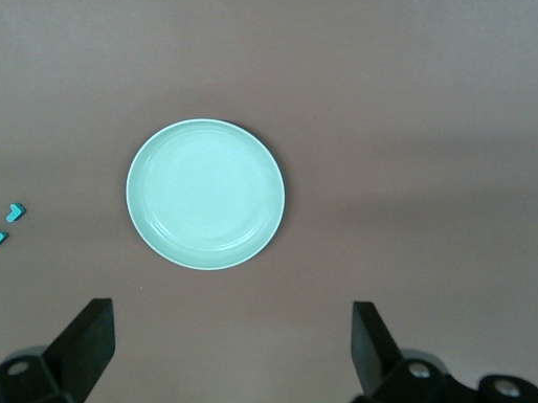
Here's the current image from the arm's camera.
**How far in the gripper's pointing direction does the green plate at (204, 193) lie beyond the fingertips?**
About 365 millimetres along the axis.

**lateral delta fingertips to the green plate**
62 millimetres to the left, roughly.

